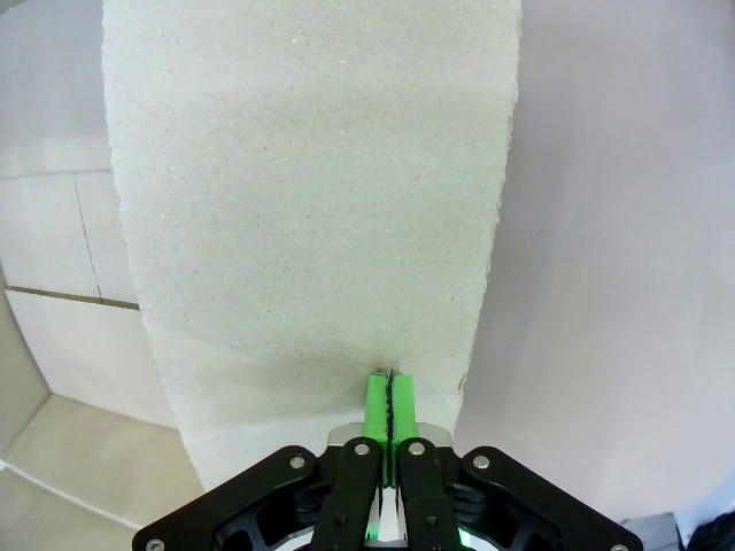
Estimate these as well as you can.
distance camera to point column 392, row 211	11 cm
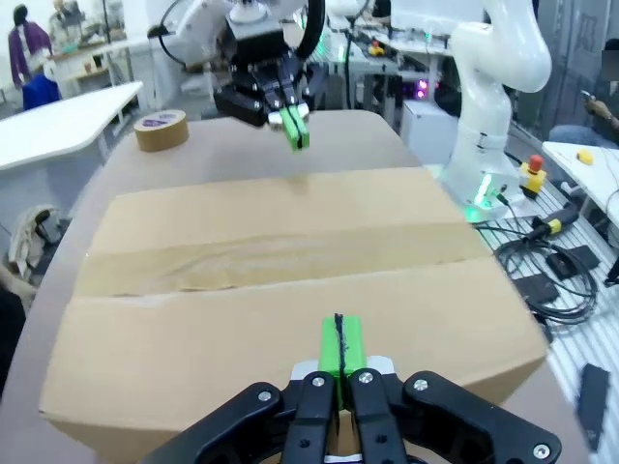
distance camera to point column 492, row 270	26 cm
